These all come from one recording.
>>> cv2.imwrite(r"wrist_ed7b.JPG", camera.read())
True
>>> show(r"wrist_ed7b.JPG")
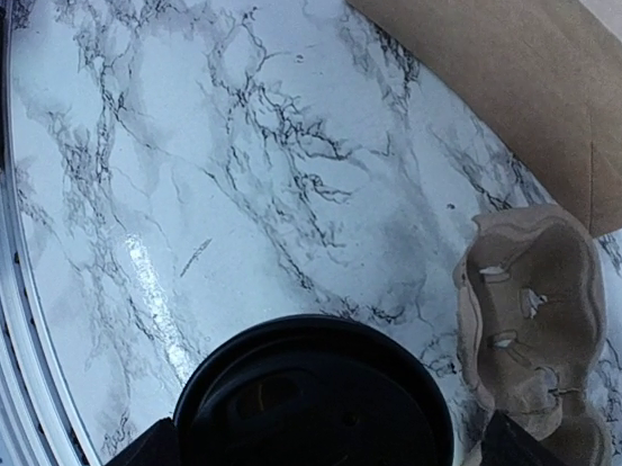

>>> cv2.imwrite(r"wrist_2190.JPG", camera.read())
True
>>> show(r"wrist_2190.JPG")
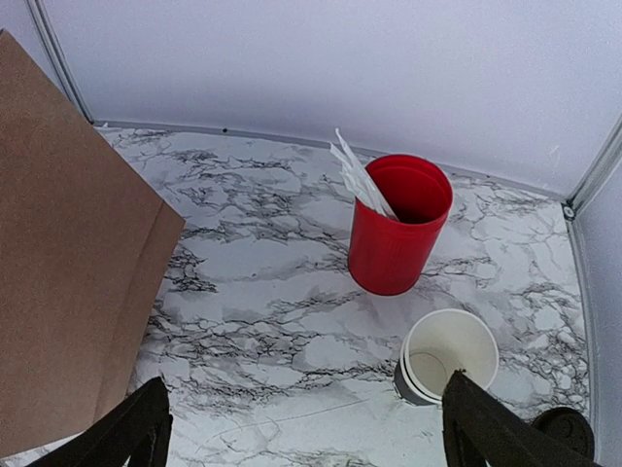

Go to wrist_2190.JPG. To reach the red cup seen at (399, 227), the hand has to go right.
